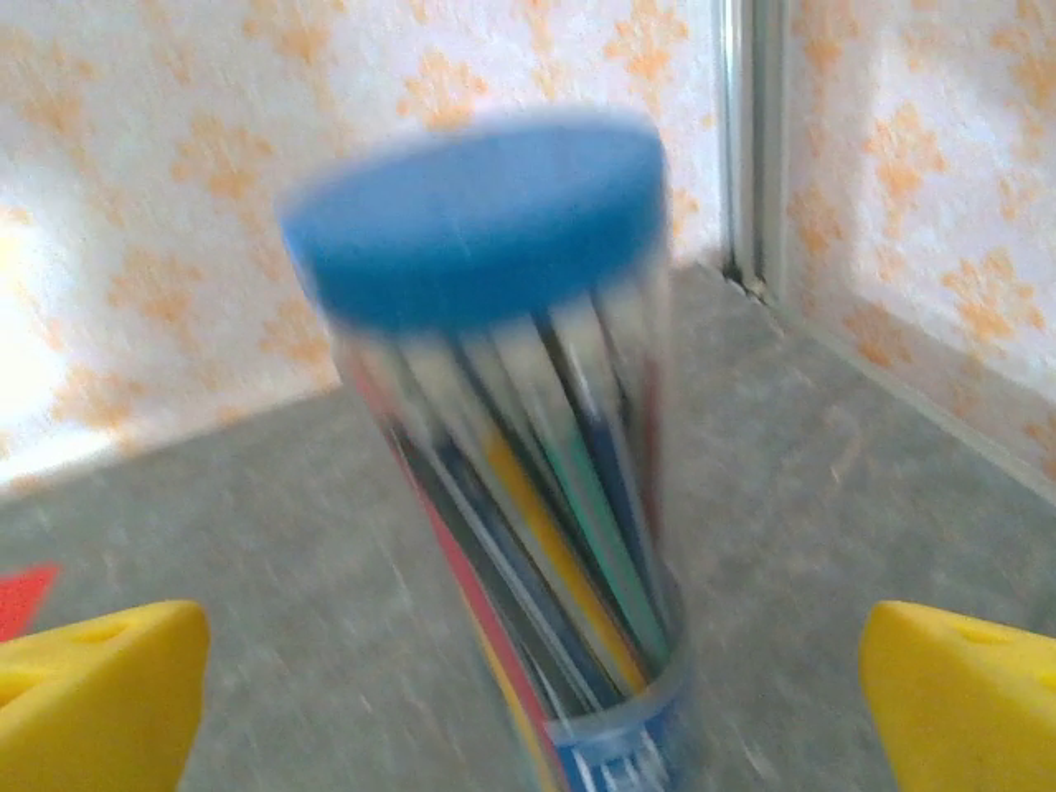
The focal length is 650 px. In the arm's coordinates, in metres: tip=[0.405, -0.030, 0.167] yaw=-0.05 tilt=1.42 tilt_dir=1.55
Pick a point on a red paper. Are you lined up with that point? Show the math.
Red paper: at (23, 593)
Spot straight below the gripper: below the image
Offset right in the image ≈ -0.319 m
Offset up in the image ≈ 0.169 m
Image right, in the arm's axes = (cos(yaw), sin(yaw)) = (cos(-0.05), sin(-0.05)) = (0.999, -0.050)
Image up, in the arm's axes = (-sin(yaw), cos(yaw)) = (0.050, 0.999)
Move = offset right * image right + offset up * image up = -0.319 * (0.999, -0.050) + 0.169 * (0.050, 0.999) = (-0.310, 0.185) m
Target = tip + move = (0.405, -0.030) + (-0.310, 0.185) = (0.095, 0.155) m
Distance to move = sqrt((-0.310)^2 + 0.185^2) = 0.361 m
Lined up (within 0.02 m)? 0.361 >= 0.02, so no
